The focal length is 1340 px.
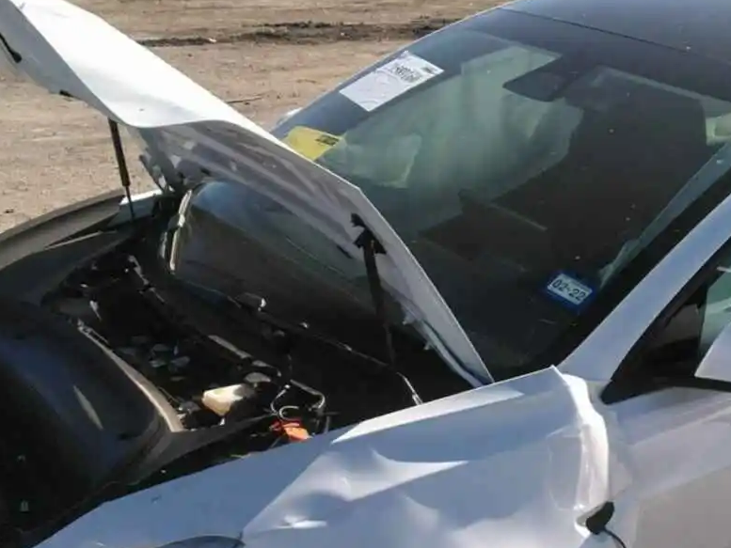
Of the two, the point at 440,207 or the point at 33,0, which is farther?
the point at 440,207

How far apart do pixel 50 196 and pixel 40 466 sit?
18.4 ft

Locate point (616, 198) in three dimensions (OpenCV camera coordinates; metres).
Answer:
(0.55, -0.17, 2.94)

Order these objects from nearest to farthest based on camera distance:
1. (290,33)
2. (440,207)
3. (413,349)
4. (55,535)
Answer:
1. (55,535)
2. (413,349)
3. (440,207)
4. (290,33)

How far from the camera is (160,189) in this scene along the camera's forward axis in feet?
12.2

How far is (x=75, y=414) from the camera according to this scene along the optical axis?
2.74 metres

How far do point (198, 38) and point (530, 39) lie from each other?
1353 cm

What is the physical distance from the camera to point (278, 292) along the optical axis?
10.1ft

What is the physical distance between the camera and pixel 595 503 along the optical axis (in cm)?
246

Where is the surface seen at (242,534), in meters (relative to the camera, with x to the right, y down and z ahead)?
(-0.20, 0.43, 2.19)

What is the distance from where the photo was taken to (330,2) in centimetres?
2181

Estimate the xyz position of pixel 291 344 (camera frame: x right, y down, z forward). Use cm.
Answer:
(-16, 15, 288)

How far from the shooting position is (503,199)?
3143 millimetres

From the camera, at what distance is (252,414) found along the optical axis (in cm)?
268

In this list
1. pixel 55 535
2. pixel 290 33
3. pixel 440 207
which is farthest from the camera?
pixel 290 33

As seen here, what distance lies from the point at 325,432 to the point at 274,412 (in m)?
0.19

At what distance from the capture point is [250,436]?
2585 millimetres

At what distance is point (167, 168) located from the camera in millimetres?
3462

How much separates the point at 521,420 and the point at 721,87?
1103 millimetres

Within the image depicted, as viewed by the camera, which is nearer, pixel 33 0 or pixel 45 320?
pixel 33 0

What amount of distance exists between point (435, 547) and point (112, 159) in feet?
24.9

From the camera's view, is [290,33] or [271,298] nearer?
[271,298]

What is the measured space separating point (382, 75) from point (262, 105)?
7649 mm
